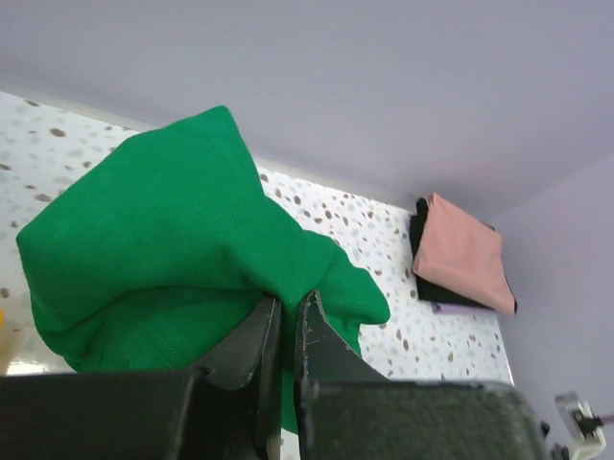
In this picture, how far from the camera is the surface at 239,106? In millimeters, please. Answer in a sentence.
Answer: The camera sees the surface at 239,106 at a depth of 616 millimetres.
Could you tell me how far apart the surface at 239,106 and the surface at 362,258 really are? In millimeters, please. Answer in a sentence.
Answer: The surface at 239,106 and the surface at 362,258 are 365 millimetres apart.
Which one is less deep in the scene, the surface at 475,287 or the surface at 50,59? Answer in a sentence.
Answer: Out of the surface at 475,287 and the surface at 50,59, closest to the camera is the surface at 50,59.
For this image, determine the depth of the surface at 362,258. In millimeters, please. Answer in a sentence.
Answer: From the look of it, the surface at 362,258 is 749 millimetres from the camera.
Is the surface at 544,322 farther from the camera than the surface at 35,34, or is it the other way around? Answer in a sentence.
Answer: Ranking the surface at 544,322 and the surface at 35,34 by depth, the farther comes out as the surface at 544,322.
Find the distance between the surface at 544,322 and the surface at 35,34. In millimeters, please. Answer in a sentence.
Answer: A string stretched from the surface at 544,322 to the surface at 35,34 would measure 1052 millimetres.
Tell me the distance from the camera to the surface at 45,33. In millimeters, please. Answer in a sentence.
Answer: The z-distance from the camera to the surface at 45,33 is 492 millimetres.
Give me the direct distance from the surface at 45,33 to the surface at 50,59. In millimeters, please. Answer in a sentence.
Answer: distance from the surface at 45,33 to the surface at 50,59 is roughly 43 millimetres
